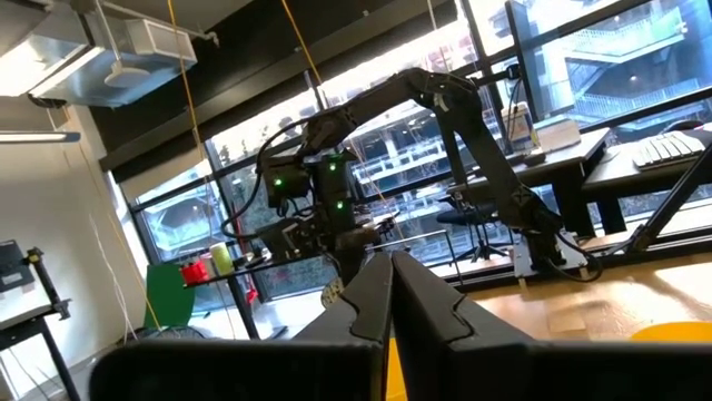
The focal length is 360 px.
(1) Which is farther away in this picture, pixel [694, 74] or pixel [337, 219]?
Solution: pixel [694, 74]
(2) Checking: how far is pixel [337, 219] from pixel [694, 74] (feet)? A rough figure will do.
Solution: ~10 ft
(3) Tell me how far into the scene pixel [78, 254] sits, measured from the camera. Report lengths in feet. A rough figure will do.
Solution: ~11 ft
(4) Need depth of pixel [260, 315] from the camera. Report lengths in feet. A rough figure will do.
Solution: ~11 ft
(5) i need the depth for pixel [10, 245]
Report lengths in feet. A rough figure will do.
Solution: ~7 ft
(6) whether pixel [664, 116] is farther from the viewer than pixel [169, 237]
Answer yes or no.
Solution: no
